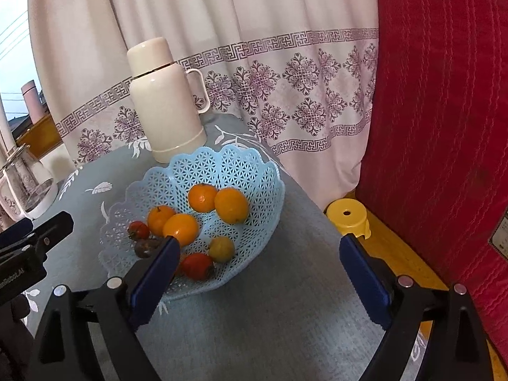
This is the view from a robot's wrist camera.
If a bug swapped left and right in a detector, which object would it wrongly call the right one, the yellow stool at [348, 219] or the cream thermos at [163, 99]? the cream thermos
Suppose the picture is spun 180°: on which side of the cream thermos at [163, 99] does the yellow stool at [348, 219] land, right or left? left
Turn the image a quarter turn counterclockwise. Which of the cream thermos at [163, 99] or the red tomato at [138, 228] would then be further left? the cream thermos
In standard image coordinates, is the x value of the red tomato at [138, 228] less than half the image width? yes
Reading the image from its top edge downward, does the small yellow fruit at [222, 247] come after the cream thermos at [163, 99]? yes
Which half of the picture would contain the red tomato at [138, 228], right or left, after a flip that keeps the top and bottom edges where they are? right
